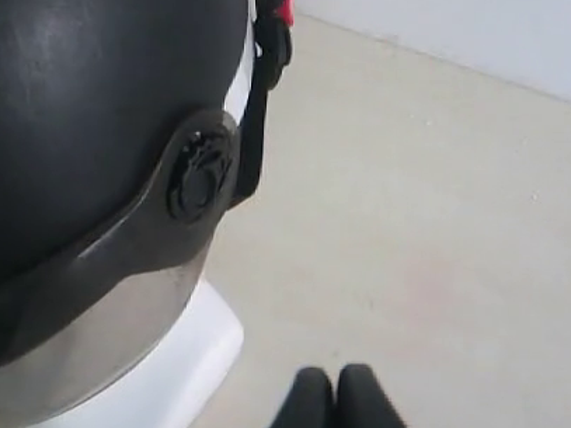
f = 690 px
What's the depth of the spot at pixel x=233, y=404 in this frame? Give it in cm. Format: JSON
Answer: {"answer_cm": 48.6}
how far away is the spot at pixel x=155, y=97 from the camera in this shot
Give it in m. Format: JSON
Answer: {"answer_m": 0.226}
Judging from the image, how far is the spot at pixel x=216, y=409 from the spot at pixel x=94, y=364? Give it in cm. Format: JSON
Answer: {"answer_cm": 23.8}
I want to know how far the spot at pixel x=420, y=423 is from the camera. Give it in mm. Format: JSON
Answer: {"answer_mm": 476}
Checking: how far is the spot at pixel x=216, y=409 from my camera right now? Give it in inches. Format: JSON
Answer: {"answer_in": 19.1}
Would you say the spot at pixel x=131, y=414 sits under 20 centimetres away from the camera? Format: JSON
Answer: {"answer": false}
